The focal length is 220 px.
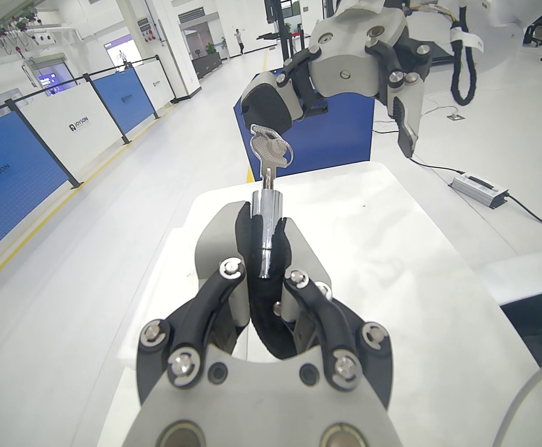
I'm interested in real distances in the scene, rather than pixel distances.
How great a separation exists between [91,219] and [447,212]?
2891 mm

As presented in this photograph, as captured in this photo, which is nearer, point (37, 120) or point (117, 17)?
point (37, 120)

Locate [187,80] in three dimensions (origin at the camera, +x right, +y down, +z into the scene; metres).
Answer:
(-2.150, -3.687, 5.323)

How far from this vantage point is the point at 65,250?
1.717m

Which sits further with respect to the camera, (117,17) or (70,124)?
(117,17)

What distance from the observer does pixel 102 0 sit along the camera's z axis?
392.4 centimetres

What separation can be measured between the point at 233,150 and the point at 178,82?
4371 mm

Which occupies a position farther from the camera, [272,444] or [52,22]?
[52,22]

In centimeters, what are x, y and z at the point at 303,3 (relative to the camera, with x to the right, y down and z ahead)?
(77.3, -519.2, 475.1)

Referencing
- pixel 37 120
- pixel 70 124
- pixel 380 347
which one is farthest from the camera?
pixel 70 124

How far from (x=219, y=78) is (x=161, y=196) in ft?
18.271

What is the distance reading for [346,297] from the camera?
363 millimetres

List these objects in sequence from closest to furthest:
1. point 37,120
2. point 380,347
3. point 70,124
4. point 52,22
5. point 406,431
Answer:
point 380,347 < point 406,431 < point 37,120 < point 70,124 < point 52,22

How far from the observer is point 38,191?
2281 mm

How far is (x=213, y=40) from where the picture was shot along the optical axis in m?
5.832

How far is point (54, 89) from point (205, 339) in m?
4.654

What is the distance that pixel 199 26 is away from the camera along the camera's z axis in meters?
5.531

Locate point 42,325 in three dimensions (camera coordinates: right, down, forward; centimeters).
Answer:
(-140.5, 62.9, 117.4)

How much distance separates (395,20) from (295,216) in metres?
0.419

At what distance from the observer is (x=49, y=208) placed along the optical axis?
2.436 metres

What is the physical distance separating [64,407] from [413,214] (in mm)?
1520

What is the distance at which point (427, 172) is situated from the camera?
1489 millimetres

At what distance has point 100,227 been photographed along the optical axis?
185.2cm
